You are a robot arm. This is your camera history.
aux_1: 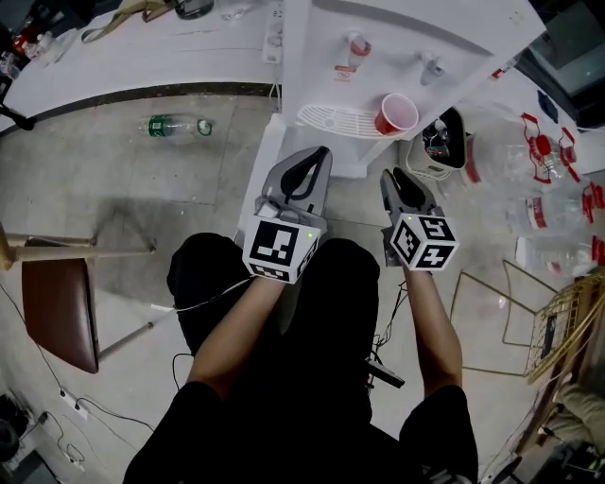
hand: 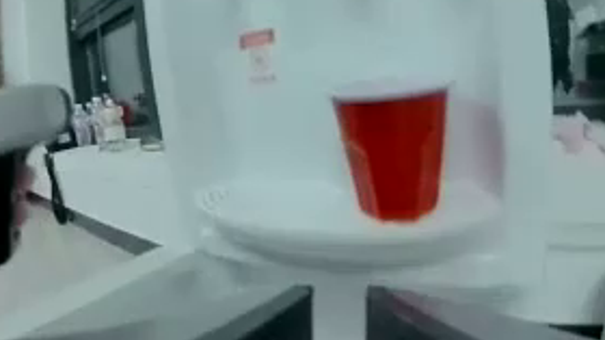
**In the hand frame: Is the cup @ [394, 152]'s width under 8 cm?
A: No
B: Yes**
B

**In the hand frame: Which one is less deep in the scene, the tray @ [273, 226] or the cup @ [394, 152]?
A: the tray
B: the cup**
B

